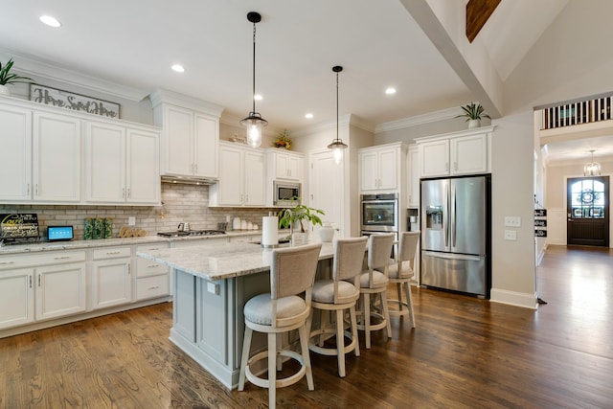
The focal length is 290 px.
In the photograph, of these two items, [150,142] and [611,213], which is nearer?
[150,142]

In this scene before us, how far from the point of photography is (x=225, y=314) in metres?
2.11

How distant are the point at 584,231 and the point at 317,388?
1180cm

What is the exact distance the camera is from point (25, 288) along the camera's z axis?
2.91m

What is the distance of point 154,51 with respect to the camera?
9.98 feet

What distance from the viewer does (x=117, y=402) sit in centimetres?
192

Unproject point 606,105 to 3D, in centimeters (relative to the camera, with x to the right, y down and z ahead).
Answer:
(663, -218, 631)

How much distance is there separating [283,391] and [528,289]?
354 centimetres

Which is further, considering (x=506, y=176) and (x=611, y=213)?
(x=611, y=213)

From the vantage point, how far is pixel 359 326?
112 inches

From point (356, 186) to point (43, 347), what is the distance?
15.3ft

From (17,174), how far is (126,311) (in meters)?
1.95

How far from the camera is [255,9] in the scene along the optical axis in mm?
2420

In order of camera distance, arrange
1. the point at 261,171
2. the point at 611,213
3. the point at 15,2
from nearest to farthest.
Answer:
the point at 15,2 < the point at 261,171 < the point at 611,213

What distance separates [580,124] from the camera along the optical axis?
6.47 m

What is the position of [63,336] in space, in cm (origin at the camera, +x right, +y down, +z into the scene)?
(-247, 134, 291)

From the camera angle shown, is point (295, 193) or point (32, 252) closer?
point (32, 252)

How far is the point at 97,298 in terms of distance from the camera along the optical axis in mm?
3348

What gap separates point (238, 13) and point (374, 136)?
3.87 m

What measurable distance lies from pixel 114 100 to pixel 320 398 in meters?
4.39

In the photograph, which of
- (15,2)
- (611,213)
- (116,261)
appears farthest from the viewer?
(611,213)

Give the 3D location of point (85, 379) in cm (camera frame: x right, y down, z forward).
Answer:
(-168, 133, 217)

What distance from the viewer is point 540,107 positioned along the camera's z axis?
371 centimetres
